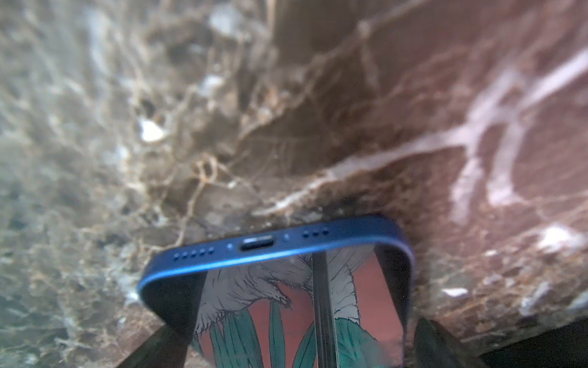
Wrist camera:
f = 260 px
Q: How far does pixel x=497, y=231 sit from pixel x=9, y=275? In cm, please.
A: Roughly 13.5 centimetres in a straight line.
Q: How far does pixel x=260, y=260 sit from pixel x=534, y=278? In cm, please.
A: Roughly 8.7 centimetres in a straight line.
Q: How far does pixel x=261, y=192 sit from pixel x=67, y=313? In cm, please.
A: Roughly 9.1 centimetres in a straight line.
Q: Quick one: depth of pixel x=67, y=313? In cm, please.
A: Looks like 9.2 centimetres.
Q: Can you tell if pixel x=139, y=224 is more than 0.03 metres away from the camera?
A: Yes
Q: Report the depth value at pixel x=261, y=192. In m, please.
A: Roughly 0.056 metres from the viewpoint.
